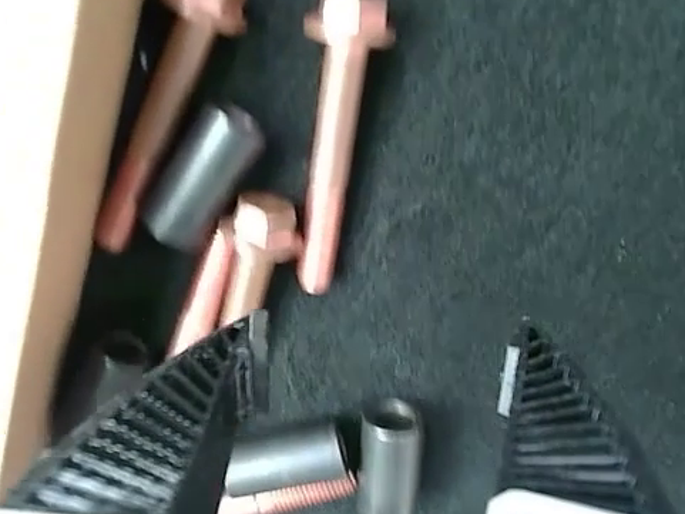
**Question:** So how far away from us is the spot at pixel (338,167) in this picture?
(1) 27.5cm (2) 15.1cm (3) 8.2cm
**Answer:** 2

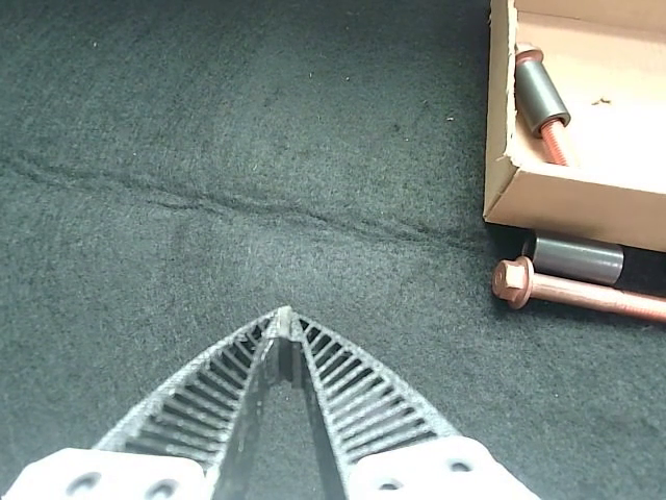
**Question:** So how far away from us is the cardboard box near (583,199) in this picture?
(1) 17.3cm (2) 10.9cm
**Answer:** 1

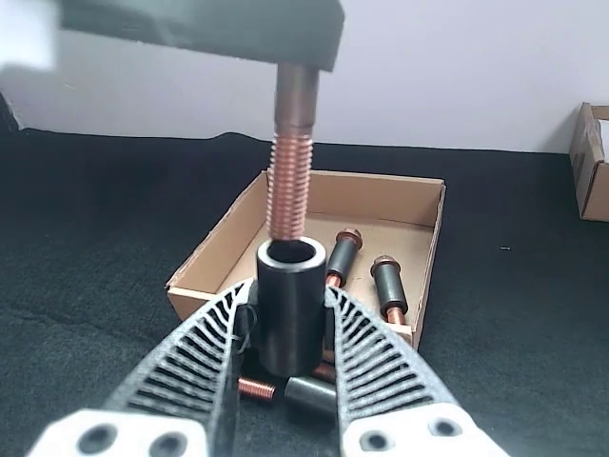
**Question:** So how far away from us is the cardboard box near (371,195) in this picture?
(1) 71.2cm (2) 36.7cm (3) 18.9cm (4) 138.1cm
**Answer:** 2

